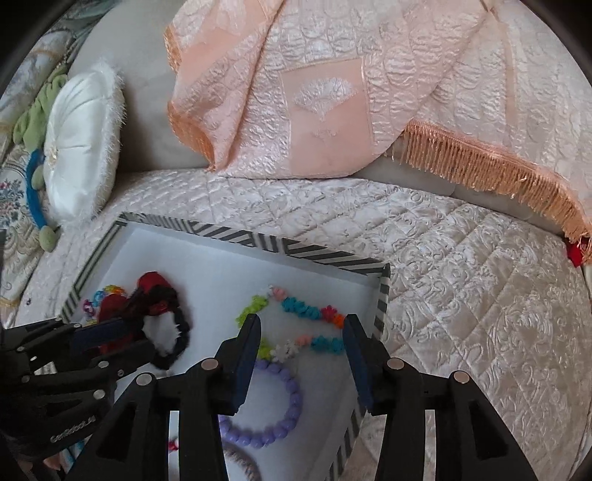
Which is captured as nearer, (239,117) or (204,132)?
(239,117)

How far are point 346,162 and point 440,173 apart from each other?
0.108 meters

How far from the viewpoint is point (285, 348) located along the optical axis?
0.513 feet

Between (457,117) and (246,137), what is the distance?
0.253m

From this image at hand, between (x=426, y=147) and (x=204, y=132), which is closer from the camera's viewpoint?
(x=426, y=147)

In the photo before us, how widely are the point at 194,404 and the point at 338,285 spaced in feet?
0.469

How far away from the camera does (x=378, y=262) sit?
152 mm

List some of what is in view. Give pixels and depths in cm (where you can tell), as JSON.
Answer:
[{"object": "white cushion", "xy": [81, 148]}, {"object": "flower bracelet", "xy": [296, 318]}, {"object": "quilted cover", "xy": [463, 296], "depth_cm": 16.2}]

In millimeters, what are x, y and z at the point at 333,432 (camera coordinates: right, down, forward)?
(23, 113, 120)

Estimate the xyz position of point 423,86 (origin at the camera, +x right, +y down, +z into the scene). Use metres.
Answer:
(0.112, -0.157, 0.134)

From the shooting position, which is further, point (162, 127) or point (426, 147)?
point (162, 127)

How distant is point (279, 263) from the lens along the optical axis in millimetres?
197

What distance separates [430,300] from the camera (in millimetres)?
167

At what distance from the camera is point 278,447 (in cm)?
11.7

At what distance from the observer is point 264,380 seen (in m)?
0.146

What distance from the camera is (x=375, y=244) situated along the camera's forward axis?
0.677 feet

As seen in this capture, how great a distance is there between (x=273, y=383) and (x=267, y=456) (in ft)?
0.187

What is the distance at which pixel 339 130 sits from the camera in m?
0.206
